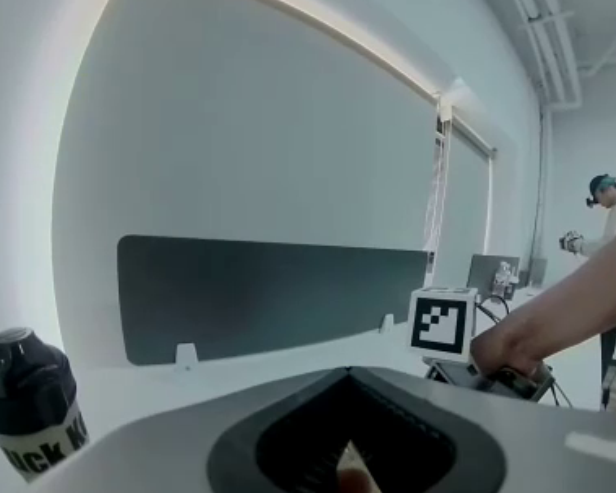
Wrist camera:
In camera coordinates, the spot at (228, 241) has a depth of 45.0 centimetres.
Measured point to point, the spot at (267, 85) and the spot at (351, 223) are 50.0 centimetres apart.
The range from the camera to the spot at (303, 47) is 64.9 centimetres.
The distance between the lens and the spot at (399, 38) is 70.6 centimetres.
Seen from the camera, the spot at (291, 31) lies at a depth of 62.1 centimetres.
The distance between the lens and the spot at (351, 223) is 82.8 centimetres.
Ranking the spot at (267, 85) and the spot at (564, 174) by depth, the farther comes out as the spot at (564, 174).
